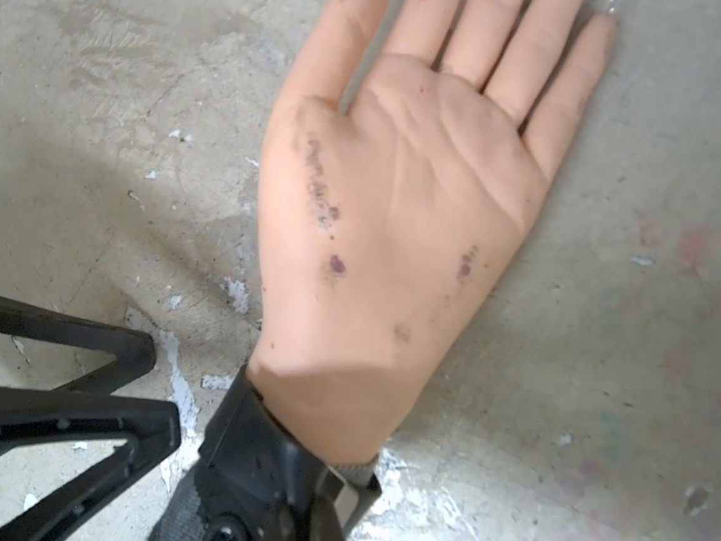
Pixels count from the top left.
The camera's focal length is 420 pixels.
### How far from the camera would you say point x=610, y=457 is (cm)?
About 15.1 cm.

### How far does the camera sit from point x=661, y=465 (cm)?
About 15.0 cm.

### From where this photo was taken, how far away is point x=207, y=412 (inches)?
About 6.6 in.

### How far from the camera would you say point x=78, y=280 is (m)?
About 0.179 m.

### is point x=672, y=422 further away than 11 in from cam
Nope.

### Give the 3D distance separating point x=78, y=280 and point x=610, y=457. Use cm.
About 22.1 cm.

